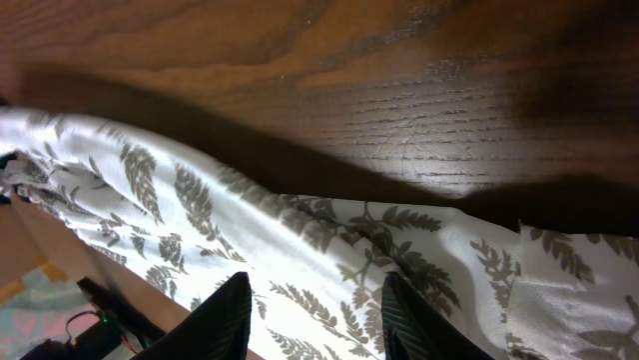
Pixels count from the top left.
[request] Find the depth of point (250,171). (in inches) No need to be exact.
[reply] Approximately 8 inches.
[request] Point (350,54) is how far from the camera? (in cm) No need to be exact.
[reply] Approximately 13 centimetres.
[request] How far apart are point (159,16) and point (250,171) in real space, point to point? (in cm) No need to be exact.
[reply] Approximately 10 centimetres.
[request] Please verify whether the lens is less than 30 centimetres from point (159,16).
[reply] Yep.
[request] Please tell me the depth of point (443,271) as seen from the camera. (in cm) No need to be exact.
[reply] Approximately 13 centimetres.
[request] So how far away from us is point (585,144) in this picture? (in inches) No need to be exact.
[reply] Approximately 4 inches.
